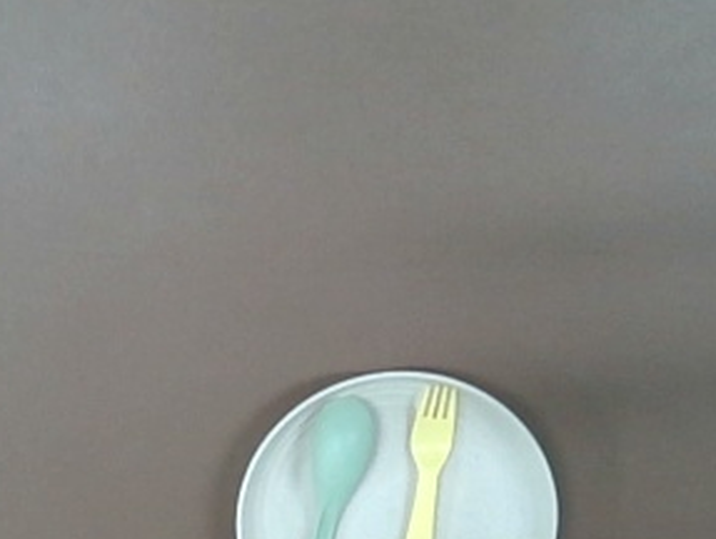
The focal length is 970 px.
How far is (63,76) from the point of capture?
56.5 cm

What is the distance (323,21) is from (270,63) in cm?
3.8

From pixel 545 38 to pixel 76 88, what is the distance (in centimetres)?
27.2

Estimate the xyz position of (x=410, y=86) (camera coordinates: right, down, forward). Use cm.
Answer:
(2.9, -10.4, 58.5)

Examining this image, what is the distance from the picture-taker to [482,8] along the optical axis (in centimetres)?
58.4

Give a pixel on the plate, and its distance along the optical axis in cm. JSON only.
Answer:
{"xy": [497, 517], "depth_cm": 62.1}

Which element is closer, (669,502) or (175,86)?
(175,86)

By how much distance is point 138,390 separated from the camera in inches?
23.31

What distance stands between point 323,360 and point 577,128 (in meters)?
0.20

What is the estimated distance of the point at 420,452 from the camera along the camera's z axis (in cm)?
60.6

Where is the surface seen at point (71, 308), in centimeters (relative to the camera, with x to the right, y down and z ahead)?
(-17.6, 2.3, 58.2)

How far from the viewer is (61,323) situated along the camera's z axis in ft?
1.91

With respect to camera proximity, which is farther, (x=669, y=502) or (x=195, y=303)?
(x=669, y=502)

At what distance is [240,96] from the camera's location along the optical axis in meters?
0.58

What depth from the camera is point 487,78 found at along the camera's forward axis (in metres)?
0.59

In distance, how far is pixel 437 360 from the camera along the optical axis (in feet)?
2.00
